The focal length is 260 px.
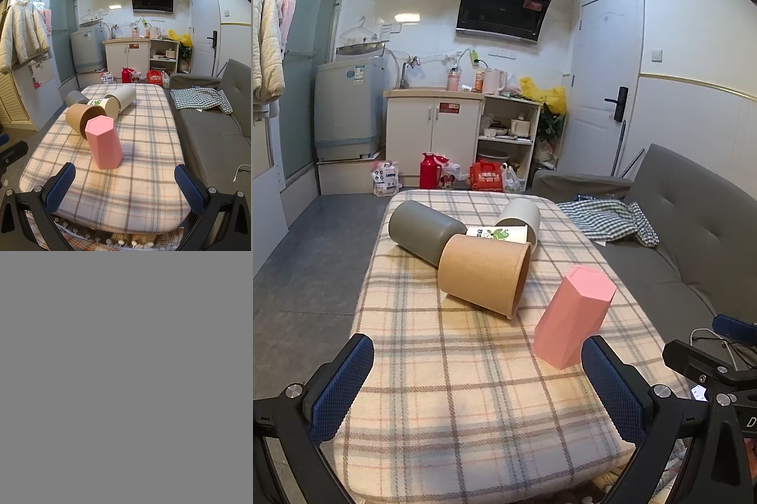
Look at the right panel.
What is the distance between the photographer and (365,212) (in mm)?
1507

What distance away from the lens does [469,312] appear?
0.296m

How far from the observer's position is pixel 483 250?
0.270 m

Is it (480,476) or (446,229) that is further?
(446,229)

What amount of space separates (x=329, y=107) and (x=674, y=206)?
7.177ft

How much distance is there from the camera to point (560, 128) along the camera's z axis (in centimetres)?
208.9

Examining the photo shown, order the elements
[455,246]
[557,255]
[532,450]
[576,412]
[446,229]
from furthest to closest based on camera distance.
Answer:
[557,255]
[446,229]
[455,246]
[576,412]
[532,450]

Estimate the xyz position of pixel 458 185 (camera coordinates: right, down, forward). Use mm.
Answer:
(-360, -528, 1945)

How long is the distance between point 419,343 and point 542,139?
228.9 centimetres

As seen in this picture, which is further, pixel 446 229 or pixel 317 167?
pixel 317 167

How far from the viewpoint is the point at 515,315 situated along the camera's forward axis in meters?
0.306

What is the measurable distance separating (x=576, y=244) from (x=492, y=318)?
0.263m

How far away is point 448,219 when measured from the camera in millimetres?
343

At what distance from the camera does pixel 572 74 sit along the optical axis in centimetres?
186.7

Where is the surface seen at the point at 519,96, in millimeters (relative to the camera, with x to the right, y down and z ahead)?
(152, -1297, 1858)

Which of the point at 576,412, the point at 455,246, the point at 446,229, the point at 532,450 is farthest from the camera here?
the point at 446,229

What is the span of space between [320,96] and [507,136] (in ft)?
5.059

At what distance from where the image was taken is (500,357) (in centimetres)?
25.1

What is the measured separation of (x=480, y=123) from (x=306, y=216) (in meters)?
1.520

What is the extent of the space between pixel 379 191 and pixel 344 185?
32.6cm

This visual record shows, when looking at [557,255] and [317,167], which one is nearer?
[557,255]

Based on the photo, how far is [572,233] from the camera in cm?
51.8

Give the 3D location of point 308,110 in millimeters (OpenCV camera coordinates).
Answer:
(-1388, -1084, 1243)
